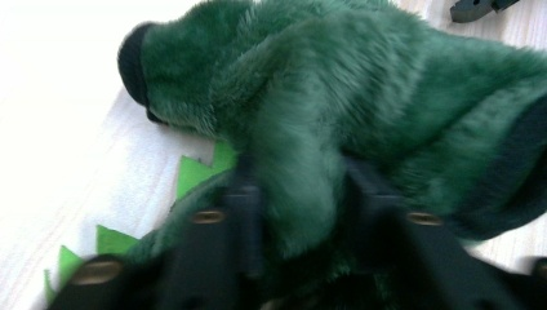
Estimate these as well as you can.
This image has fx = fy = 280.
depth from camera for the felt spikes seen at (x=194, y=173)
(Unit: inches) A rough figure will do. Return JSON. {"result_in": 6}
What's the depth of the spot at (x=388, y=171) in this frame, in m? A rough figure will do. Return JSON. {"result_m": 0.09}
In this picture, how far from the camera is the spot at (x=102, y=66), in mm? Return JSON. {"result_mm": 150}
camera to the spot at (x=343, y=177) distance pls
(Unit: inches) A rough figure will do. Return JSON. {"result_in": 4}
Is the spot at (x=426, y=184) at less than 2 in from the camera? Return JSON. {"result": false}
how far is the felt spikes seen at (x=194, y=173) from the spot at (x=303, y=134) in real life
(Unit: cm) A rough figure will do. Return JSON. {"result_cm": 8}
